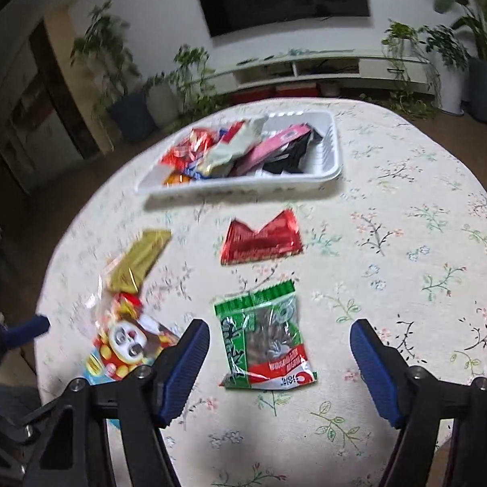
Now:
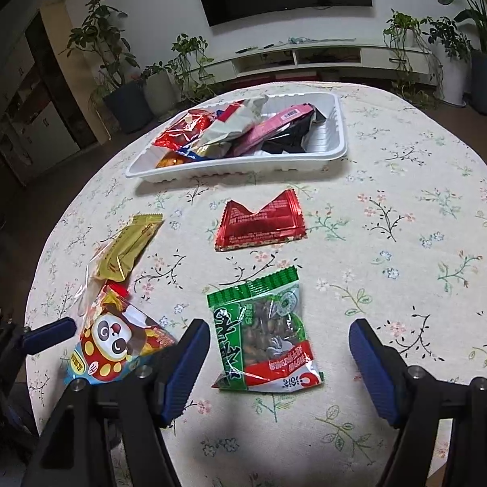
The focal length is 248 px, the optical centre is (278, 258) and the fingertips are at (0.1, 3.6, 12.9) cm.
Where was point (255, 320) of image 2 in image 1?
[257, 327]
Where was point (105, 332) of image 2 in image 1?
[122, 338]
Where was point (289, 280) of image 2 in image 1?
[287, 291]
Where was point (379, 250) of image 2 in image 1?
[368, 264]
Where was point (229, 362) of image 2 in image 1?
[235, 363]
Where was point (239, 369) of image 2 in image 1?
[244, 369]
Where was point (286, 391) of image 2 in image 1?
[284, 388]
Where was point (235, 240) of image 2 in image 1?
[239, 255]
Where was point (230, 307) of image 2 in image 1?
[235, 316]
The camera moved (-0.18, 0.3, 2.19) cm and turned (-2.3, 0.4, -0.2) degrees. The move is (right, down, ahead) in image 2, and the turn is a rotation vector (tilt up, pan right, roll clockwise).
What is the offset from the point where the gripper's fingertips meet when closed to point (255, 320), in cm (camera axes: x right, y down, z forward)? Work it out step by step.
Match in image 1: (257, 327)
Lens distortion: small
With the camera's turn undone = (257, 327) rotated by (2.3, -0.4, 0.2) degrees = (255, 316)
Parallax in y = 316 - 320 = -4 px, too small to triangulate
Depth ~ 14.4 cm
Right of the camera = (x - centre x) * depth / focal length = (255 - 278) * 14.4 / 248 = -1.3 cm
Down from the camera = (y - centre y) * depth / focal length = (320 - 258) * 14.4 / 248 = 3.6 cm
Offset = (right, down, depth) - fingertips = (-1.3, 3.6, 14.4) - (0.1, 3.6, 12.9) = (-1.4, 0.0, 1.5) cm
If I closed now, would that point be between the fingertips? maybe
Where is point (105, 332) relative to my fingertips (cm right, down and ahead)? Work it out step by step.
Match in image 1: (122, 338)
Lens distortion: too large to triangulate
Depth ~ 13.4 cm
Right of the camera ~ -11.8 cm
Down from the camera ~ 5.0 cm
Offset = (right, down, depth) - fingertips = (-11.8, 5.0, 13.4) - (0.1, 3.6, 12.9) = (-11.9, 1.4, 0.5) cm
If I closed now, would that point be between the fingertips? no
